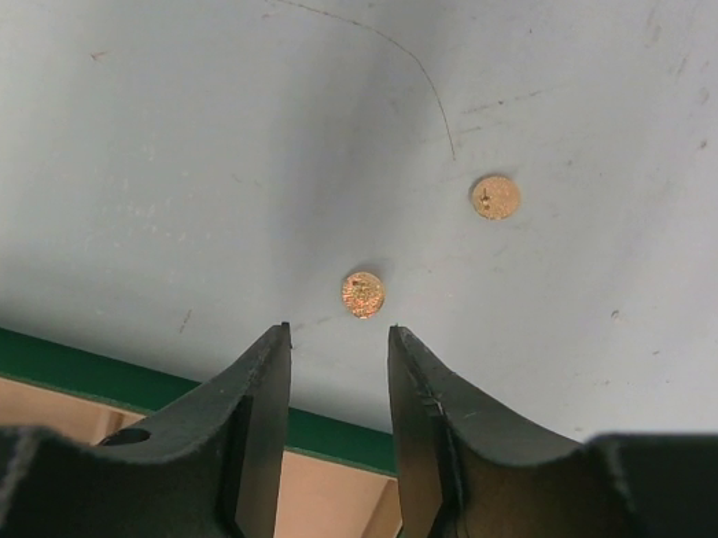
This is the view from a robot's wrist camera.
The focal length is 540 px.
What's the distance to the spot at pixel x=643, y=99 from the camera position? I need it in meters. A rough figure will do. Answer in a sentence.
The spot at pixel x=643, y=99 sits 0.18 m from the camera.

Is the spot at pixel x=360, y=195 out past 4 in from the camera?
yes

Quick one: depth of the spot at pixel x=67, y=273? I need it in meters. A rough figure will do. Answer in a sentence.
In this image, the depth of the spot at pixel x=67, y=273 is roughly 0.18 m.

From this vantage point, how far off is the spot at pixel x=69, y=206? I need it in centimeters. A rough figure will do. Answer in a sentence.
The spot at pixel x=69, y=206 is at a depth of 17 cm.

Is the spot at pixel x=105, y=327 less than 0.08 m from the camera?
no

